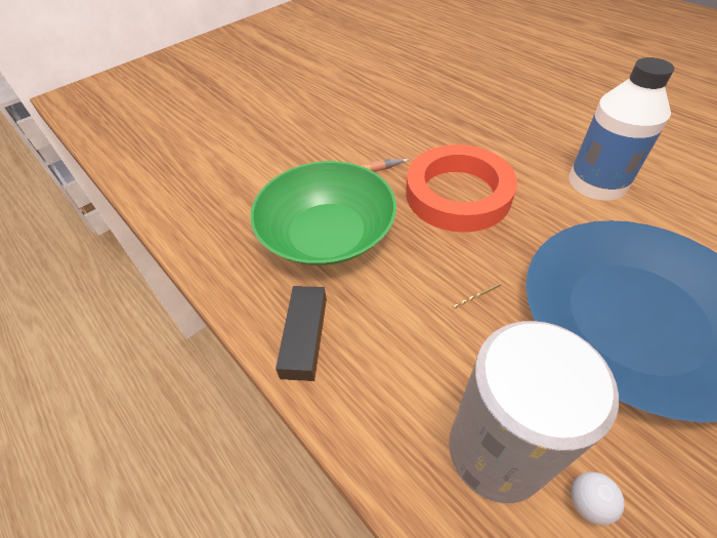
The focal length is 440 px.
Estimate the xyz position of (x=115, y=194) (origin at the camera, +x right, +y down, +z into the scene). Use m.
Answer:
(-0.279, -0.086, 0.496)

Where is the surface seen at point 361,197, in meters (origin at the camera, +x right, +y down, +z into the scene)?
(0.003, -0.075, 0.455)

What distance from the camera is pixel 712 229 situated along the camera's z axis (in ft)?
1.392

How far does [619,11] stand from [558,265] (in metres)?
0.615

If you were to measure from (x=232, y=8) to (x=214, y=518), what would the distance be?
0.997 meters

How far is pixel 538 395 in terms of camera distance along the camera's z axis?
0.205 metres

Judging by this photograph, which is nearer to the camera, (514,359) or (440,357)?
(514,359)

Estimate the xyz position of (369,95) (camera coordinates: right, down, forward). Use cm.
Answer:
(1.5, -24.2, 60.4)

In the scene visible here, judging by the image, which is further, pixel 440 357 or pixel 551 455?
pixel 440 357

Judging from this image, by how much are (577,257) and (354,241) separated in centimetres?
20.5

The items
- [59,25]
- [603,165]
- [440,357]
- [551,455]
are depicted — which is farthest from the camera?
[59,25]

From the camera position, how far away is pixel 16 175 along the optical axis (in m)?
1.676

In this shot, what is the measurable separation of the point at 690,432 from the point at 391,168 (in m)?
0.359

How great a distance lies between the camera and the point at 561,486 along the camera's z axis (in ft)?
0.953

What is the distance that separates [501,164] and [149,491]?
3.224 feet

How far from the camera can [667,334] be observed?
1.153 ft

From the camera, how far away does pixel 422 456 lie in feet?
1.003

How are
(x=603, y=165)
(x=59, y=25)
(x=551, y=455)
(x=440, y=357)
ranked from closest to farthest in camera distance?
(x=551, y=455) < (x=440, y=357) < (x=603, y=165) < (x=59, y=25)

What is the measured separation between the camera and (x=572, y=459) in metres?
0.210

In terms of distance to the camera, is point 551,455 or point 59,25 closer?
point 551,455

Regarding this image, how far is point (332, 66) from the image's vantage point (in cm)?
66.2

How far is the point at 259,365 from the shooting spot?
35.4 centimetres

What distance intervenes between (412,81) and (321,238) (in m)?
0.326
